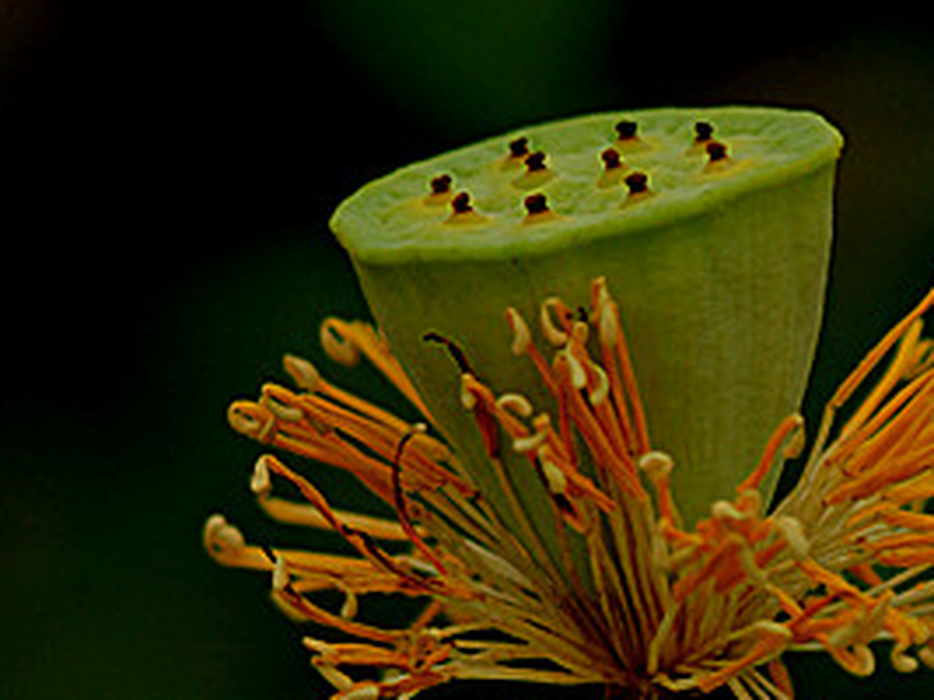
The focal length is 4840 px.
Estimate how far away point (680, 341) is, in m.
0.35
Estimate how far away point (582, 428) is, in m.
0.35
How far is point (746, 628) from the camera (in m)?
0.37
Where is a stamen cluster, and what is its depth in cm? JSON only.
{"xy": [676, 582], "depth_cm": 36.1}
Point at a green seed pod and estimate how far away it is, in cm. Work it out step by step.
Location: (652, 246)
Edges: (344, 246), (823, 281)
Size in pixels = sqrt((823 - 344)^2 + (281 - 246)^2) = 480 px
Actual size ≈ 3.5 cm
Distance from the camera = focal length * actual size / size in pixels = 4840 * 3.5 / 480 = 35.3 cm
